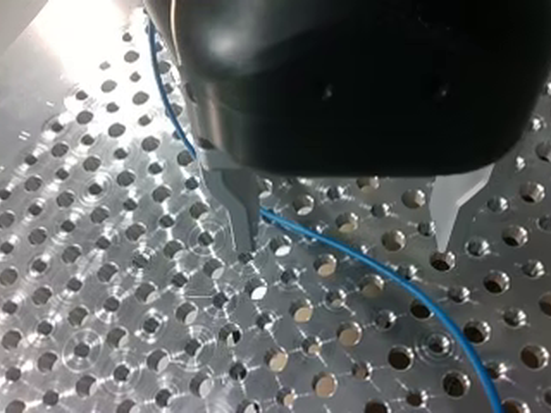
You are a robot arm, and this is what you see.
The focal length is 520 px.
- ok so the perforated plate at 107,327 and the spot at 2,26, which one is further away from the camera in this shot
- the spot at 2,26
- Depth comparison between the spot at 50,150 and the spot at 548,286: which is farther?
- the spot at 50,150
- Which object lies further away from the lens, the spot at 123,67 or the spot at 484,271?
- the spot at 123,67
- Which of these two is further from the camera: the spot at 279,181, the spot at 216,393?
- the spot at 279,181
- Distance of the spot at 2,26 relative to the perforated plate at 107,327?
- 0.197 m
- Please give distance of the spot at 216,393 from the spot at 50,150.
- 0.141 m
